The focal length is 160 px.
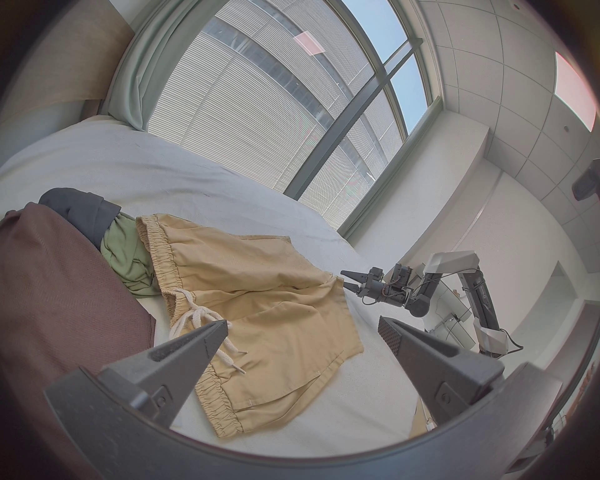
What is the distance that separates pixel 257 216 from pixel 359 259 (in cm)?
83.5

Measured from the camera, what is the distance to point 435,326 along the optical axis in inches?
73.23

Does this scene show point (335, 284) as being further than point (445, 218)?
No

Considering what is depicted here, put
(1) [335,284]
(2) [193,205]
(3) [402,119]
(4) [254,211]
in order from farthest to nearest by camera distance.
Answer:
(3) [402,119]
(4) [254,211]
(1) [335,284]
(2) [193,205]

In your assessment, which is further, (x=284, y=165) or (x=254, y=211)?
(x=284, y=165)

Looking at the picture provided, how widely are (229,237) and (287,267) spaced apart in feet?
0.592

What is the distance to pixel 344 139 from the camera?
1.429 meters

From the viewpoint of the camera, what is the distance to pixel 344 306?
0.457 metres

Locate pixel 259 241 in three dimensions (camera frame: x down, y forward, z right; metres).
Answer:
(0.002, 0.459, -0.116)

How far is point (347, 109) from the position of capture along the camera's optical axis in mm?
1209

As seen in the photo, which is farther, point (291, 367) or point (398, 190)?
point (398, 190)

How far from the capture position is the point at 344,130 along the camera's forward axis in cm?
125.9

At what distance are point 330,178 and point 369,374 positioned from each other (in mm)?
1688

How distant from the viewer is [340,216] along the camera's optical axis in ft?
6.939

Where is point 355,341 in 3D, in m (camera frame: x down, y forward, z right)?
(0.253, 0.352, 0.139)

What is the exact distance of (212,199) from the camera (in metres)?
0.491

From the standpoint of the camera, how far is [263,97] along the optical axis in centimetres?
89.4

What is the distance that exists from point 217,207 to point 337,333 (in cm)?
49.2

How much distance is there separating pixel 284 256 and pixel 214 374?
354 millimetres

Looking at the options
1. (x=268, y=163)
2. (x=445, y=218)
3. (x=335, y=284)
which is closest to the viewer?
(x=335, y=284)

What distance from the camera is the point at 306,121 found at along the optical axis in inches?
46.31

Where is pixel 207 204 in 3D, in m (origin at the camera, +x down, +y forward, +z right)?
(-0.109, 0.445, -0.279)

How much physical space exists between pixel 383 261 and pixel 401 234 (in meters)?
0.413
